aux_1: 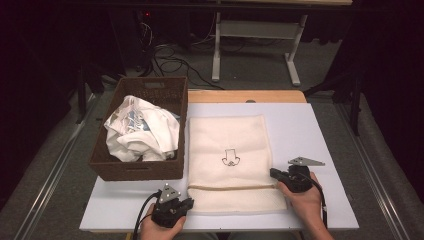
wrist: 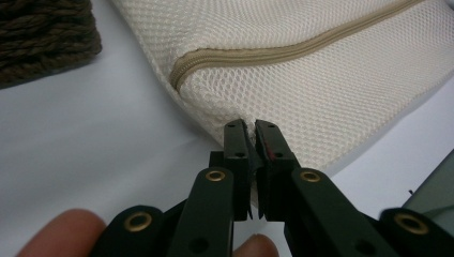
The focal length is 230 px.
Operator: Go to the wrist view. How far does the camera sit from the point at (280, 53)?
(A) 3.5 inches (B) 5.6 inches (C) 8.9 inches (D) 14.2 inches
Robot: B
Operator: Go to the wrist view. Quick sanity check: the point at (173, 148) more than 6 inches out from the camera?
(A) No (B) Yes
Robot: A
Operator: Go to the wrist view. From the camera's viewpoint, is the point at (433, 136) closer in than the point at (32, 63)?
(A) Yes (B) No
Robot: B
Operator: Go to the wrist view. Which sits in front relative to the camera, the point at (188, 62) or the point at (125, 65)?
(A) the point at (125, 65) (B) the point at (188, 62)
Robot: B
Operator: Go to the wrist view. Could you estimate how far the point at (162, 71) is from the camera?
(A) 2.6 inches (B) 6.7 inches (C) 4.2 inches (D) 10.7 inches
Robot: C
